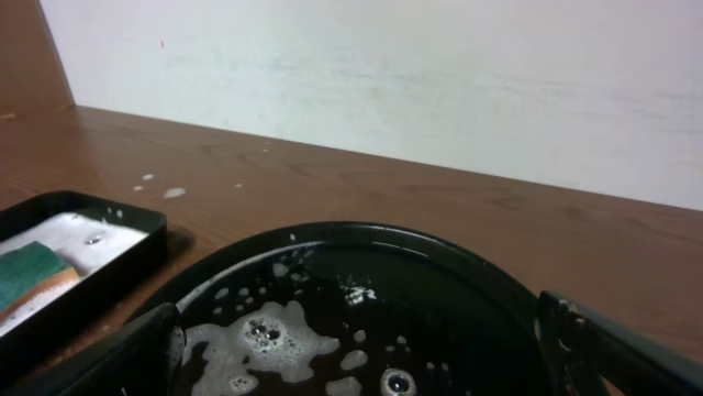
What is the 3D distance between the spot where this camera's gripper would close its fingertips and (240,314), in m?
0.246

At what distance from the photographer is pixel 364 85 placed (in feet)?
1.923

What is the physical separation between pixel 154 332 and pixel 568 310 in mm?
95

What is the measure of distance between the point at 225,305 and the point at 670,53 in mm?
608

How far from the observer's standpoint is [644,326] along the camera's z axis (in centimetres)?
32.2

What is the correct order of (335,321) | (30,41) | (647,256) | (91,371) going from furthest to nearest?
(30,41), (647,256), (335,321), (91,371)

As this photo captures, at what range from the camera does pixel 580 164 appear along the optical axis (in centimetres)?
54.3

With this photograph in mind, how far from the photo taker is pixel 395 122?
0.597 m

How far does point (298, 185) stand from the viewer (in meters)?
0.534

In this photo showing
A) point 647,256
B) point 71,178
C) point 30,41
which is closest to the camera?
point 647,256

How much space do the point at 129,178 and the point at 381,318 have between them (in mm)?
449

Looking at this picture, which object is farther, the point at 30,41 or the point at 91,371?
the point at 30,41

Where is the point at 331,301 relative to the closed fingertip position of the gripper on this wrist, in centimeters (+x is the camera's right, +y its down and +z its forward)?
(-1.5, 6.2, 23.2)

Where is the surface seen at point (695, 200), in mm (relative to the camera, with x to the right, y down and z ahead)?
(502, 6, 510)

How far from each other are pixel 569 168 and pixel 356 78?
36.6 cm

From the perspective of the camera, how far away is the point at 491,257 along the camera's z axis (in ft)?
1.317

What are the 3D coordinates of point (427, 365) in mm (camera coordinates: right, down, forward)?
(61, 130, 273)

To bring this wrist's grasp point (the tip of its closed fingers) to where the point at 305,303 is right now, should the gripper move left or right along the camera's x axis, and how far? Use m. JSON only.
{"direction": "left", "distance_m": 0.038}

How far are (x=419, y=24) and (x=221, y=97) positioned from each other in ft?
1.347

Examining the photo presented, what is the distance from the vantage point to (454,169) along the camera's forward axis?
60.2 centimetres

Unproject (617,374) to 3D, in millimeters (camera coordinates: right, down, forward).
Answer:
(50, 33, 66)

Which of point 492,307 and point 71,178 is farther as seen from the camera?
point 71,178

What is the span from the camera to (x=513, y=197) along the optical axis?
1.738ft

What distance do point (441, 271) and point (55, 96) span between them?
0.974m

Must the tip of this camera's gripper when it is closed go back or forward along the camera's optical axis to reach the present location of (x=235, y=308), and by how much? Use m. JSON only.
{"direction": "forward", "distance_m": 0.222}

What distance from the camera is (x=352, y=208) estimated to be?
48.2cm

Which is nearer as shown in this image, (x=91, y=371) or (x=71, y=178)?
(x=91, y=371)
